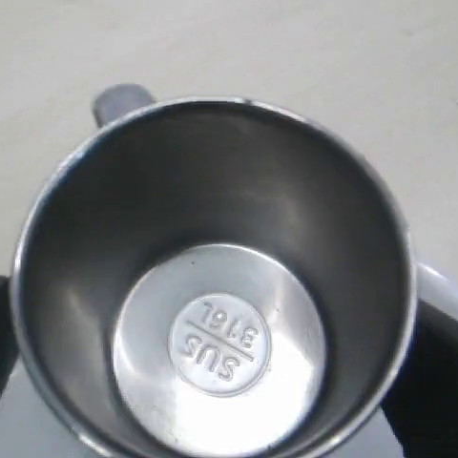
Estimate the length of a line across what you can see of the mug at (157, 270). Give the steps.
Physical span ≈ 8.0 cm
Edge pixels: (14, 268), (415, 276)
Span in pixels = √((415 - 14)² + (276 - 268)²) = 401 px
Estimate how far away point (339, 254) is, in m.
0.11
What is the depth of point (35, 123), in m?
0.22
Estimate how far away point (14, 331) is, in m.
0.09
